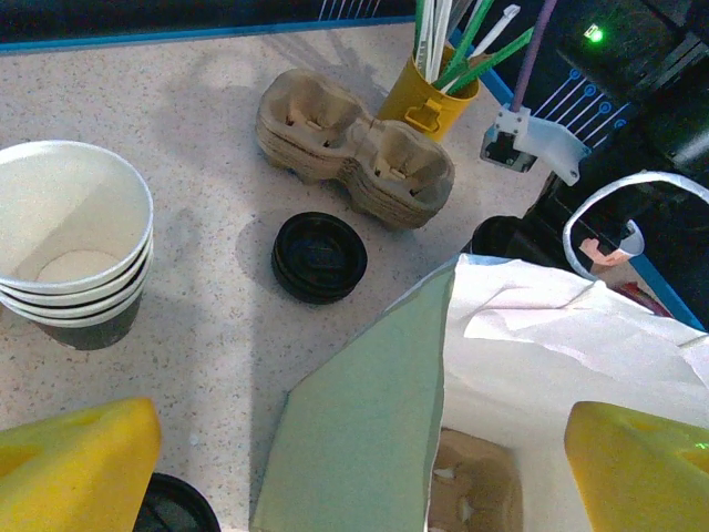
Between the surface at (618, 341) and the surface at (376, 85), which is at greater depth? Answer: Checking the surface at (618, 341) against the surface at (376, 85), the farther from the camera turns out to be the surface at (376, 85).
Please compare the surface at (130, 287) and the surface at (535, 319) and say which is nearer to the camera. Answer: Comparing the surface at (130, 287) and the surface at (535, 319), the smaller distance from the camera belongs to the surface at (535, 319).
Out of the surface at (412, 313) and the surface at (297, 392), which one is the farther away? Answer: Of the two, the surface at (412, 313) and the surface at (297, 392), the farther is the surface at (297, 392).
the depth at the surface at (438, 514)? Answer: The photo places the surface at (438, 514) at a depth of 0.378 metres.
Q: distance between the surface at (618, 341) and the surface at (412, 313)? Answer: Going straight from the surface at (618, 341) to the surface at (412, 313) covers 0.104 metres.
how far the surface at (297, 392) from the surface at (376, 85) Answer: The distance of the surface at (297, 392) from the surface at (376, 85) is about 0.468 metres.
